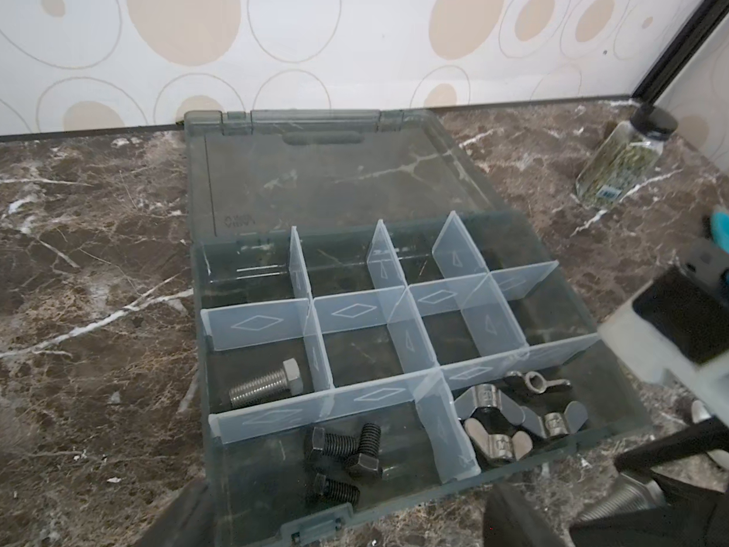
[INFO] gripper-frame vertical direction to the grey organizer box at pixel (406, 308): down
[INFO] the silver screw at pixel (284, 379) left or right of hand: left
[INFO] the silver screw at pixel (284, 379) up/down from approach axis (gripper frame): 9.6 cm down
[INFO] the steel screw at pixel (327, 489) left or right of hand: left
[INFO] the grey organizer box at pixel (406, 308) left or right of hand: right
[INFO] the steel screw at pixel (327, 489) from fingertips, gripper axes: 1.1 cm left, 13.4 cm down, 10.5 cm forward
